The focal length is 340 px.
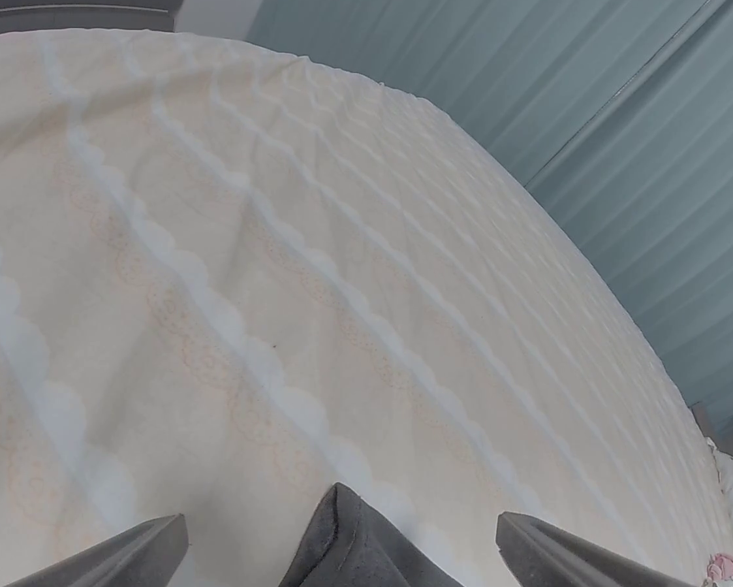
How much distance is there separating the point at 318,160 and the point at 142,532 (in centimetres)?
29.4

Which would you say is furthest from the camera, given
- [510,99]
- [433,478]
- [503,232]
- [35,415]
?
[510,99]

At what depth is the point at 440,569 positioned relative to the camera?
112mm

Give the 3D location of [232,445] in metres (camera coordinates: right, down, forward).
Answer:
(-0.048, 0.054, 0.108)

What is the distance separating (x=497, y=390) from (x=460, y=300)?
0.263ft

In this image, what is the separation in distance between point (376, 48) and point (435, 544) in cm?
179.6

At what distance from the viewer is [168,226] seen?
15.3cm

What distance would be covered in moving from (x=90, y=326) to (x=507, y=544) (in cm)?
15.9

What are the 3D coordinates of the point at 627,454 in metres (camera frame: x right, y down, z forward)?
(0.316, 0.175, 0.317)

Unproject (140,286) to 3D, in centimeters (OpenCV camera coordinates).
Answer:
(-9.4, -0.6, 12.5)

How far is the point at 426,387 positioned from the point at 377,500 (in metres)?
0.076

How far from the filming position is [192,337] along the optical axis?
125mm

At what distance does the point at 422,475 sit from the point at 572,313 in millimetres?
445

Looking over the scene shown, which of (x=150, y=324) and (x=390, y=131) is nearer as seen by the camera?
(x=150, y=324)

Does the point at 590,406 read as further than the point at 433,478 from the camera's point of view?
Yes

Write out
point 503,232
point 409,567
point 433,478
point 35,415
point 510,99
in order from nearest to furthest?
point 35,415 < point 409,567 < point 433,478 < point 503,232 < point 510,99

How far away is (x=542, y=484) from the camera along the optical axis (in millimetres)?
195

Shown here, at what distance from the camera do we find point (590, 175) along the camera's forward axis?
1.183m

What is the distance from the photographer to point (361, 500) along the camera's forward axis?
0.389 feet

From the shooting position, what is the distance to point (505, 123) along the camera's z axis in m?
1.288

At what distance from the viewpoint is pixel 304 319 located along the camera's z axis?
0.166 metres

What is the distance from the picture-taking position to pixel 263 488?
10.4 centimetres

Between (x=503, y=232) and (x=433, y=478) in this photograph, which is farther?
(x=503, y=232)
